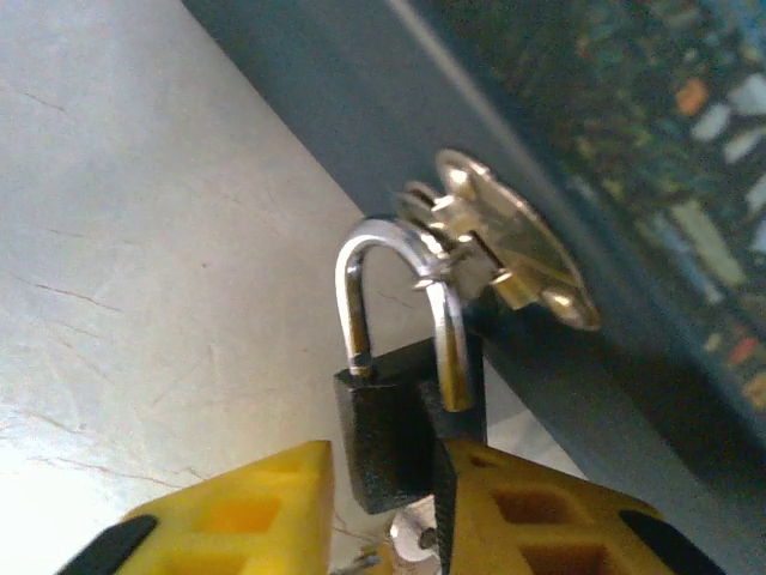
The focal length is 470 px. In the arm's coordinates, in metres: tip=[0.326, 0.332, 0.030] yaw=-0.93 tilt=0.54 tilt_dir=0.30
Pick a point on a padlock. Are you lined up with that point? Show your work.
Padlock: at (389, 437)
Where the gripper would land: (384, 466)
Gap right in the image ≈ 0.000 m
Gap up in the image ≈ 0.008 m
Image right, in the arm's axes = (cos(yaw), sin(yaw)) = (cos(-0.93), sin(-0.93)) = (0.598, -0.802)
Image up, in the arm's axes = (-sin(yaw), cos(yaw)) = (0.802, 0.598)
Move = gap right × image right + gap up × image up = 0.000 × (0.598, -0.802) + 0.008 × (0.802, 0.598) = (0.006, 0.005) m
Goal = tip + move = (0.326, 0.332) + (0.006, 0.005) = (0.332, 0.337) m
Length of the move = √(0.006² + 0.005²) = 0.008 m
Lined up (within 0.02 m)? 0.008 < 0.02, so yes
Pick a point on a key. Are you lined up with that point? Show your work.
Key: at (413, 543)
Where the gripper would land: (384, 466)
Gap right in the image ≈ 0.010 m
Gap up in the image ≈ -0.024 m
Image right, in the arm's axes = (cos(yaw), sin(yaw)) = (cos(-0.93), sin(-0.93)) = (0.598, -0.802)
Image up, in the arm's axes = (-sin(yaw), cos(yaw)) = (0.802, 0.598)
Move = gap right × image right + gap up × image up = 0.010 × (0.598, -0.802) + (-0.024) × (0.802, 0.598) = (-0.013, -0.022) m
Goal = tip + move = (0.326, 0.332) + (-0.013, -0.022) = (0.313, 0.310) m
Length of the move = √((-0.013)² + (-0.022)²) = 0.026 m
Lined up (within 0.02 m)? 0.026 ≥ 0.02, so no
